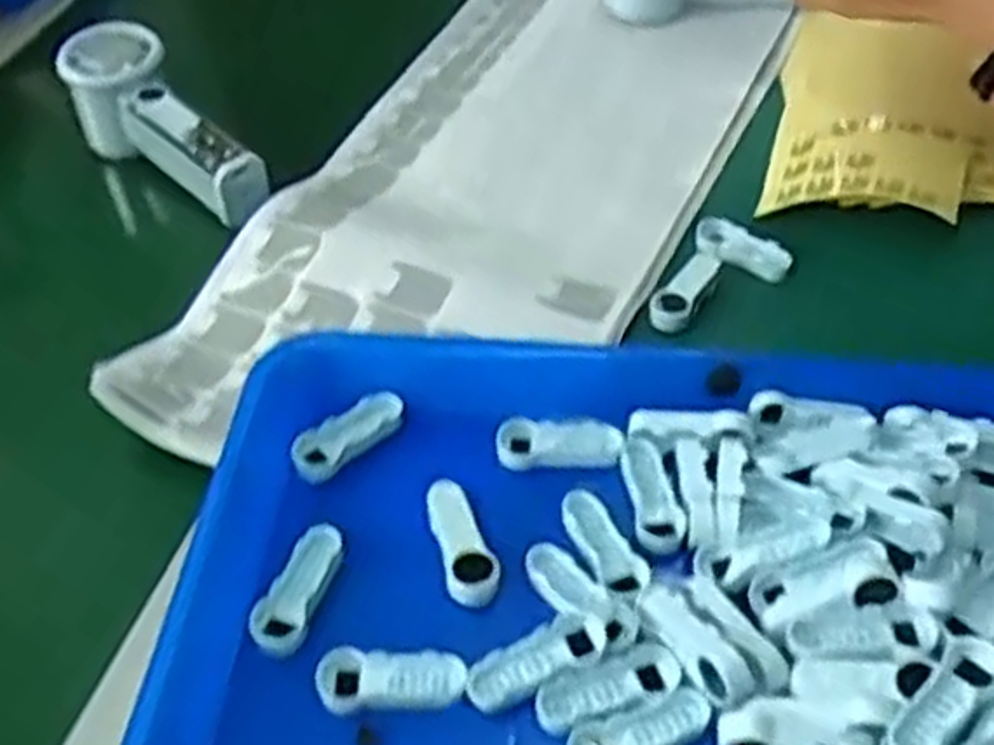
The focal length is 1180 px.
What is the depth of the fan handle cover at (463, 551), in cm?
44.3
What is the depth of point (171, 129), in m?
0.614
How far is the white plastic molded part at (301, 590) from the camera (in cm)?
43.3
